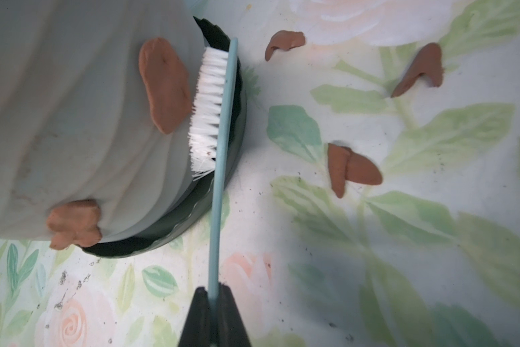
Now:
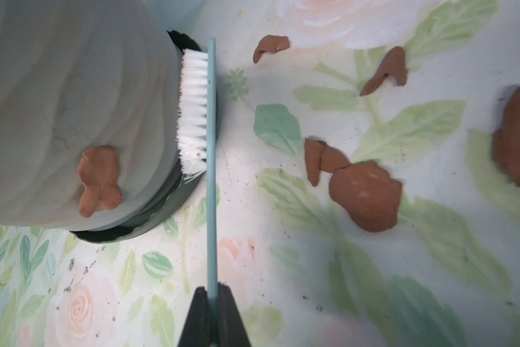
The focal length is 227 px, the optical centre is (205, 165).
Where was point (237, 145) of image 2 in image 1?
[249, 150]
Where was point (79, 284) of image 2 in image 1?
[72, 301]
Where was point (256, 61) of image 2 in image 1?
[268, 58]
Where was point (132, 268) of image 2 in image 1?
[131, 284]
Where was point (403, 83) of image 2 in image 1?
[439, 84]
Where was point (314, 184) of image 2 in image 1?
[340, 195]
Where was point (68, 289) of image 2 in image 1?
[59, 305]
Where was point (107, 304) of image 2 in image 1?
[102, 324]
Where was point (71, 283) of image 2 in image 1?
[62, 299]
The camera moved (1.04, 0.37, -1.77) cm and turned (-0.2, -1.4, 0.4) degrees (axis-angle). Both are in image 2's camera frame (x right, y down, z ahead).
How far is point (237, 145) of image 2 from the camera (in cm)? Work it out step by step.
Same point in image 1: (249, 150)
Lens distortion: small
With the camera's turn undone = (249, 150) rotated by (0.2, 1.4, -0.4) degrees = (255, 149)
Parallax in x = 255 − 237 = 18 px
Pixels from centre = 255 − 205 = 50 px
Depth = (focal length × move right − pixels from centre × move ahead) ÷ parallax = (227 × 1.04 − 50 × (-1.77)) ÷ 18 = (236.08 − (-88.5)) ÷ 18 = 324.58 ÷ 18 = 18.0 cm
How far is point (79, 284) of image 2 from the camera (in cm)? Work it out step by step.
Same point in image 1: (72, 301)
Lens distortion: small, but non-square pixels can throw off triangulation
Depth by eye ≈ 23.5 cm
